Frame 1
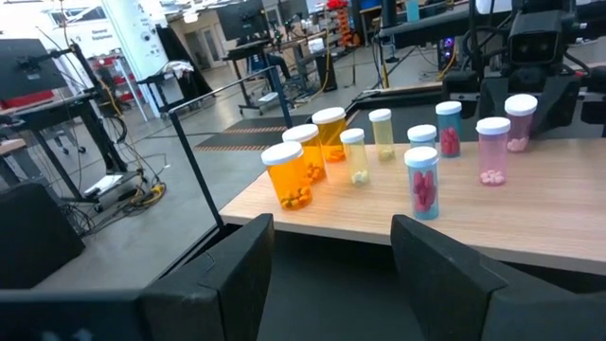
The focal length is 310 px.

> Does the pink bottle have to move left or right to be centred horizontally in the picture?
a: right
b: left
b
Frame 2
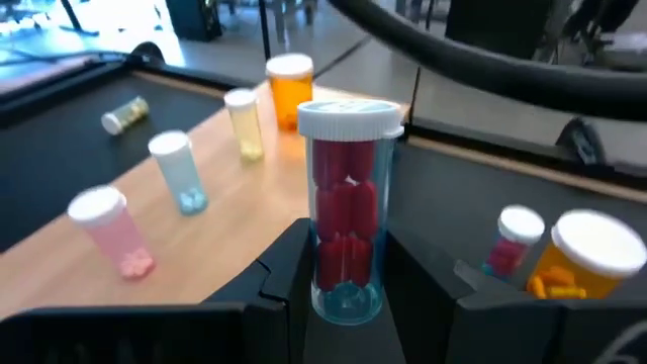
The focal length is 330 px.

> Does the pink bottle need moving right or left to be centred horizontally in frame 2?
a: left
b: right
b
